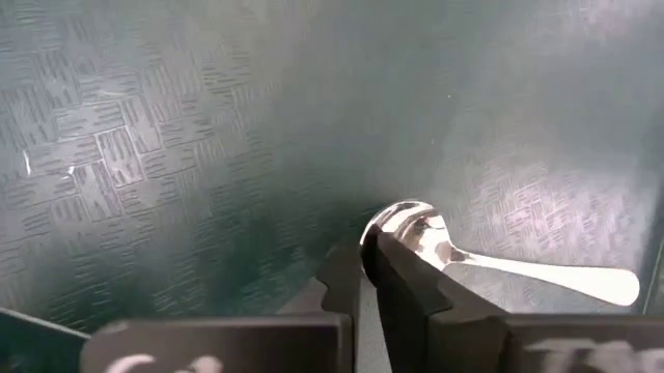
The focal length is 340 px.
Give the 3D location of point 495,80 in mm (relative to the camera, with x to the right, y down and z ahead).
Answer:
(76, -52, 158)

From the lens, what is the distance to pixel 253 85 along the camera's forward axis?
11.8 cm

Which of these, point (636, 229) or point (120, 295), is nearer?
point (120, 295)

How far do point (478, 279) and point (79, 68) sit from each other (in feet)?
0.551

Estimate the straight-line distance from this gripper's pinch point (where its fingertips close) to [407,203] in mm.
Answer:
34

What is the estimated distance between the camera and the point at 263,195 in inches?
4.65

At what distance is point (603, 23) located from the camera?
0.185 metres

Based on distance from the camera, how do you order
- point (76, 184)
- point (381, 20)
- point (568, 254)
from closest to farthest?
point (76, 184) → point (381, 20) → point (568, 254)

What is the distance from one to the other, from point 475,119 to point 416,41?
4.4cm

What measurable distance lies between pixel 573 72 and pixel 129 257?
22.0cm

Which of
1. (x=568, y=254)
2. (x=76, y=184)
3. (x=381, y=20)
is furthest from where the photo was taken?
(x=568, y=254)

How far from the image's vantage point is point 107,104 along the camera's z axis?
10.3 cm

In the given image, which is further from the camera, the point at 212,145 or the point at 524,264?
the point at 524,264

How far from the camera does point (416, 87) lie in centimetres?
14.3

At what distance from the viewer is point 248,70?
11.8 centimetres

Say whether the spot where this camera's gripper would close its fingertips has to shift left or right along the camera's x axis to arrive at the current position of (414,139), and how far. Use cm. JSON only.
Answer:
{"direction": "right", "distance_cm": 2.3}

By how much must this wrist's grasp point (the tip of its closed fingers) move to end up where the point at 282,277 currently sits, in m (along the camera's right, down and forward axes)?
(-0.029, 0.012, 0.010)

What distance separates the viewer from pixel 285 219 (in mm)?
121

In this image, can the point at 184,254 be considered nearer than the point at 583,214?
Yes

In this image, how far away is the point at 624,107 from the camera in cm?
19.0

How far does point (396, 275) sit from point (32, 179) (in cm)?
10.6

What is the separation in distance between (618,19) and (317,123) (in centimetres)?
19.4

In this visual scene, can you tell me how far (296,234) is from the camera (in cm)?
12.2

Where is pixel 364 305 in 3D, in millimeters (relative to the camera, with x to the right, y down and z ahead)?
(11, 44, 130)

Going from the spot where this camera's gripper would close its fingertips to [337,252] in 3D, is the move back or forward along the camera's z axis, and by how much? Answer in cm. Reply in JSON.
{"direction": "back", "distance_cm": 2.0}

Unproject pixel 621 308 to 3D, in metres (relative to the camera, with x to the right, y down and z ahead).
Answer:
(0.158, 0.065, 0.183)

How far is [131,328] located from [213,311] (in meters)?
0.085
